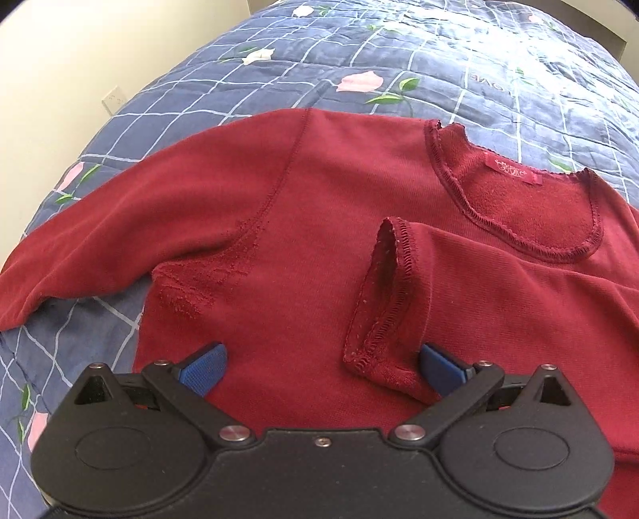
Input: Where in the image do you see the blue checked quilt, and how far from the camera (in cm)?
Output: (399,60), 28 cm
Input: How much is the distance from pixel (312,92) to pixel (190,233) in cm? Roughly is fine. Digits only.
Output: 19
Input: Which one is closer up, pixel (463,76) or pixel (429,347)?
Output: pixel (429,347)
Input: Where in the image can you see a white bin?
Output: no white bin visible
